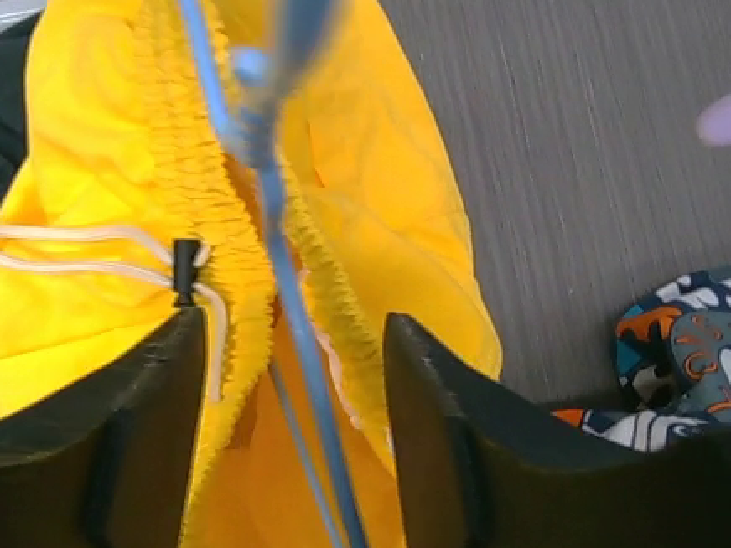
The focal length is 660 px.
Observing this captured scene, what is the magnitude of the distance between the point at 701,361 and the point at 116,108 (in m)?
0.350

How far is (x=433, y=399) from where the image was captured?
0.313 feet

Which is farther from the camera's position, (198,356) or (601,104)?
(601,104)

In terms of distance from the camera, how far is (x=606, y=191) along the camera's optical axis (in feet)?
1.819

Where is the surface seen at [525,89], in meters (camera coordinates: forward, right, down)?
(0.545, 0.130, -0.151)

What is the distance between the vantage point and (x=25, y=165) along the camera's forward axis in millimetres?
268

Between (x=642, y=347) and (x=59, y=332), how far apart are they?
391 mm

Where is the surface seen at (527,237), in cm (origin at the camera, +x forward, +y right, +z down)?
(52.9, 12.6, -2.9)

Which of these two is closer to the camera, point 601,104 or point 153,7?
point 153,7

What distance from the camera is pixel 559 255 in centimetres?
53.5

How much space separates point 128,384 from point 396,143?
22.9cm

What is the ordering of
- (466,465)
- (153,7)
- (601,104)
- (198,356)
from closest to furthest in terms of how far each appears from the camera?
(466,465) < (198,356) < (153,7) < (601,104)

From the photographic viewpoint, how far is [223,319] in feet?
0.698

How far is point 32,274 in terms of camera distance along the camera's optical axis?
25.7 cm

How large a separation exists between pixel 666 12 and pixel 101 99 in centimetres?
54.1

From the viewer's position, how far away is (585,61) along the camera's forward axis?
56.5cm

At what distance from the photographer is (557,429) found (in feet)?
0.277

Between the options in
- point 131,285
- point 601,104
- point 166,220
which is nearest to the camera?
point 166,220

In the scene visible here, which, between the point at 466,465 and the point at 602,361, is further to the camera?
the point at 602,361

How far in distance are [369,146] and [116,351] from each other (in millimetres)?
144

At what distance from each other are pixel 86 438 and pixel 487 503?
44 millimetres

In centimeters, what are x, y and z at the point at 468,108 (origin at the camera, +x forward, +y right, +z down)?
(52.8, 8.2, -13.3)

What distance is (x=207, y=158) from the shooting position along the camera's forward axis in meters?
0.205
